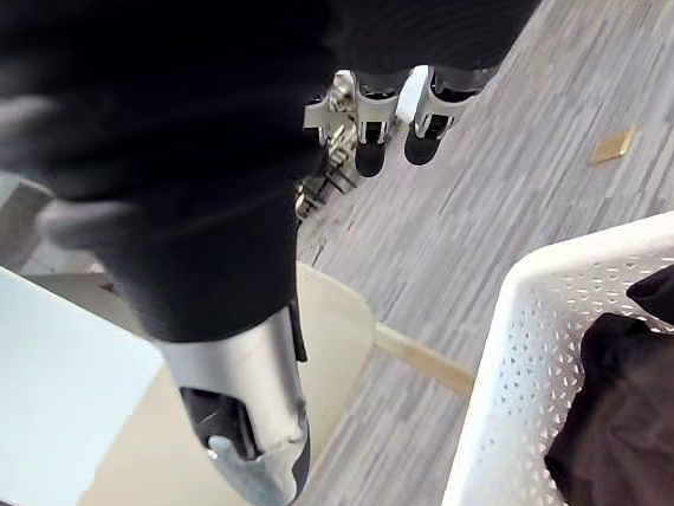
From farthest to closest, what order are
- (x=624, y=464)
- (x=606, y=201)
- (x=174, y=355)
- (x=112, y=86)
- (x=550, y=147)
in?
(x=550, y=147), (x=606, y=201), (x=624, y=464), (x=174, y=355), (x=112, y=86)

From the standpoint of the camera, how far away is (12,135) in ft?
0.13

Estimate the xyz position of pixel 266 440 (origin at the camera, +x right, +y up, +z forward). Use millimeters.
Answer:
(-14, -37, 69)

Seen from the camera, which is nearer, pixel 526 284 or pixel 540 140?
pixel 526 284

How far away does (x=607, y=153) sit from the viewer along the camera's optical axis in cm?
111.2

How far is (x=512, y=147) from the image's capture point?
1.59 metres

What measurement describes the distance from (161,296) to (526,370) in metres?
0.26

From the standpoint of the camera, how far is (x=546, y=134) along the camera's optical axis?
56.19 inches

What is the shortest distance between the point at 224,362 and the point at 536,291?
10.02 inches

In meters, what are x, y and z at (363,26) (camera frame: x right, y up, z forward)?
(0.004, 0.039, 0.063)

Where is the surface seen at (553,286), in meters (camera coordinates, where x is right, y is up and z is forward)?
(0.150, -0.024, 0.259)

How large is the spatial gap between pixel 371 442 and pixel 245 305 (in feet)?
4.49

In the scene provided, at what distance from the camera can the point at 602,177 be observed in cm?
106.6

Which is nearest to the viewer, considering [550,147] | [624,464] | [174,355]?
[174,355]

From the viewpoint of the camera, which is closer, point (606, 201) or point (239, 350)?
point (239, 350)

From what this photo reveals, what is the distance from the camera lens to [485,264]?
4.267 feet

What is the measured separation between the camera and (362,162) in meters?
0.20

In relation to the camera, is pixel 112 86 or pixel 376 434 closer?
pixel 112 86

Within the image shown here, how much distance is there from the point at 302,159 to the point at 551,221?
4.170 ft

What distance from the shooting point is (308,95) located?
0.05 meters

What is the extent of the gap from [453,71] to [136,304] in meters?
0.10

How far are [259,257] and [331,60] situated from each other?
0.03 meters

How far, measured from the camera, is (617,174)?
40.36 inches
